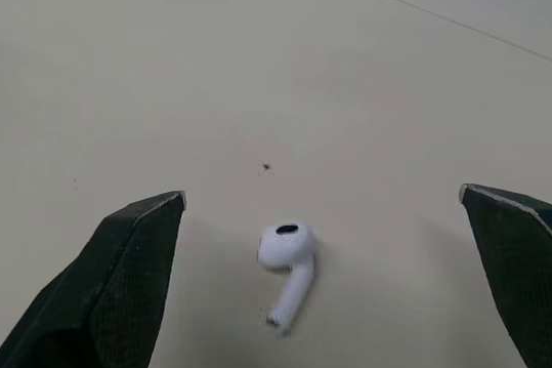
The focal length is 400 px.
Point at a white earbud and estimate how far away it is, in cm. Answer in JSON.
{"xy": [287, 246], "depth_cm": 12.6}
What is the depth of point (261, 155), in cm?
16.1
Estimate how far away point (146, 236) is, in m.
0.076
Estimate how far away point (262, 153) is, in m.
0.162
